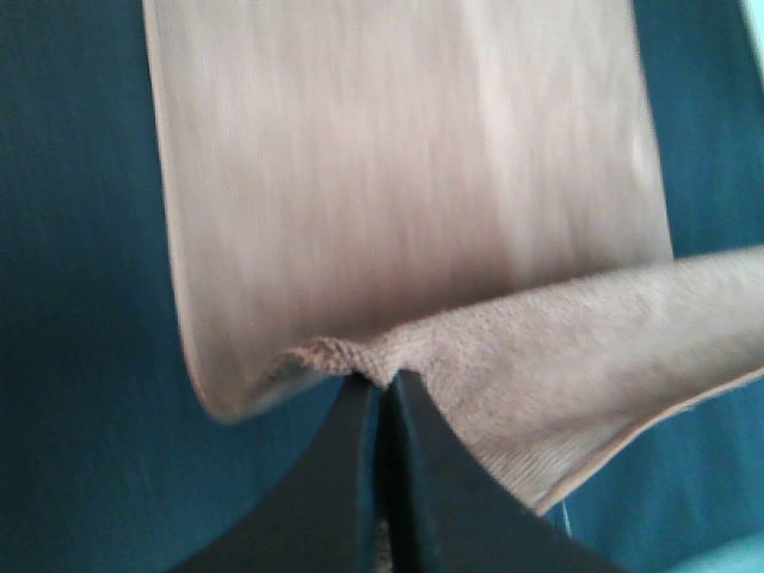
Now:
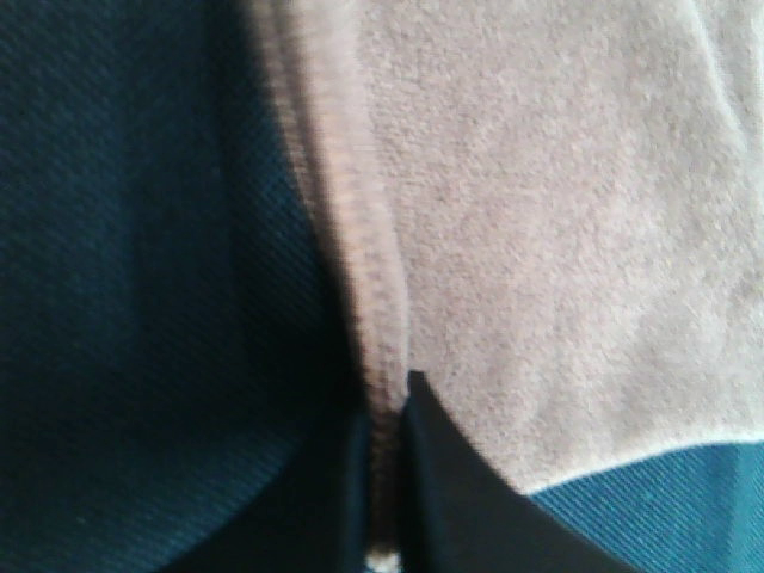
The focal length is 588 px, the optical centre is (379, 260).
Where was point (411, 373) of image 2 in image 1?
on the gripper
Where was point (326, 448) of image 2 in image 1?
on the gripper
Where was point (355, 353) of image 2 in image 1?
moved
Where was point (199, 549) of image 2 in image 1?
on the gripper
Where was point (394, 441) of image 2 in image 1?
on the gripper
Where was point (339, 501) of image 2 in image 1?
on the gripper
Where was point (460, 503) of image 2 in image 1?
on the gripper
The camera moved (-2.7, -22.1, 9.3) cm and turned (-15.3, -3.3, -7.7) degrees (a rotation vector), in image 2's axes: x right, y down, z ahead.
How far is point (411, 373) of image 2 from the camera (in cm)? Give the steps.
In image 1: it moves with the camera, so can't triangulate
Depth ≈ 11.6 cm
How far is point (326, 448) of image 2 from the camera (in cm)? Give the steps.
In image 1: it moves with the camera, so can't triangulate
Depth ≈ 8.7 cm
